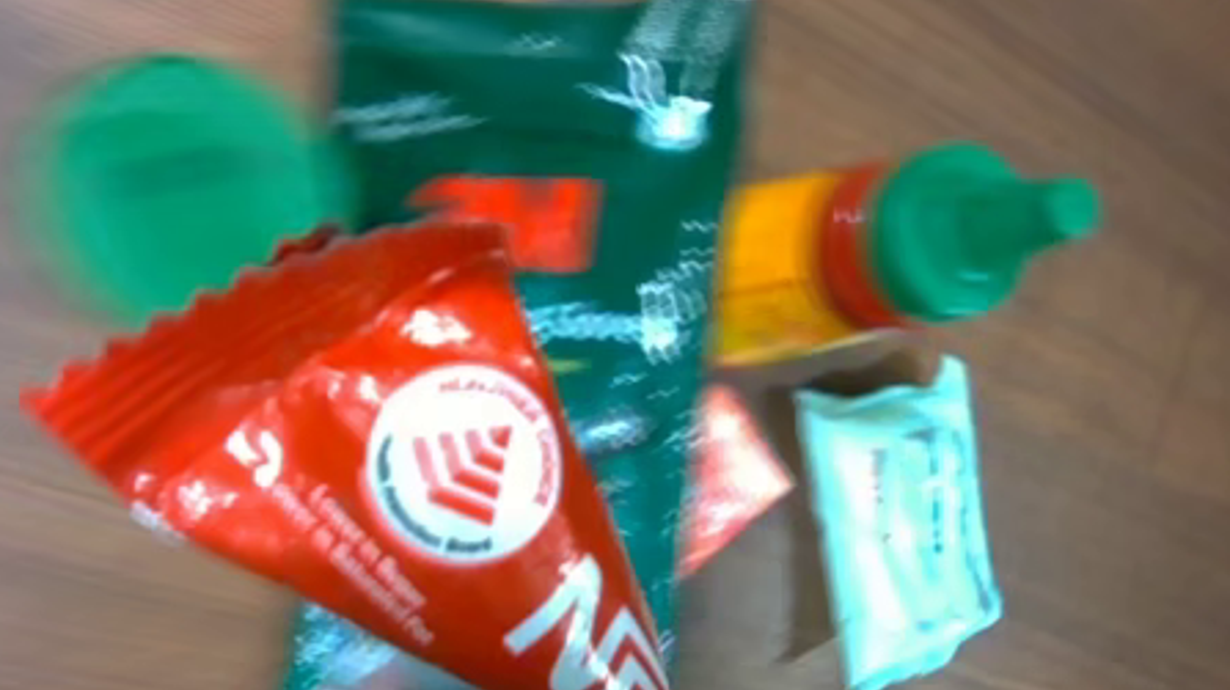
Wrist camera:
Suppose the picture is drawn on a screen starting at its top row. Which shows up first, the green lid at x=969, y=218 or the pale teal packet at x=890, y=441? the green lid
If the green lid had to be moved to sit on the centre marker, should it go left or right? left
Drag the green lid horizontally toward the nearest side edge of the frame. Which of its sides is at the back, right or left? left
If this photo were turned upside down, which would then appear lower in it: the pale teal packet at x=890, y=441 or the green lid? the green lid
